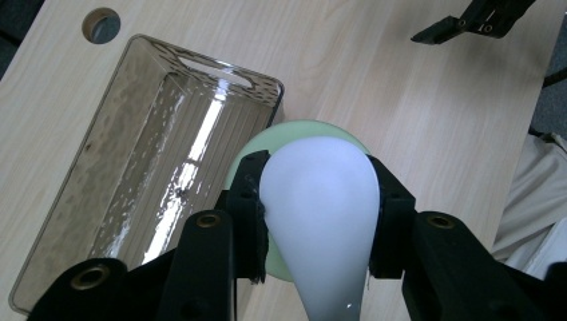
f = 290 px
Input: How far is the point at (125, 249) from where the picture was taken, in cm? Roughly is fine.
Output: 32 centimetres.
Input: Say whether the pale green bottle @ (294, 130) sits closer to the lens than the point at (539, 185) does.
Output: Yes.
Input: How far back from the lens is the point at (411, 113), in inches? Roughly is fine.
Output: 13 inches.
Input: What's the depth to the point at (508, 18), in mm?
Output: 223 millimetres.
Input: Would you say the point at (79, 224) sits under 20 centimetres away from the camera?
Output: No.
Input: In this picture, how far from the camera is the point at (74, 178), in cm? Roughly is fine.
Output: 26 centimetres.
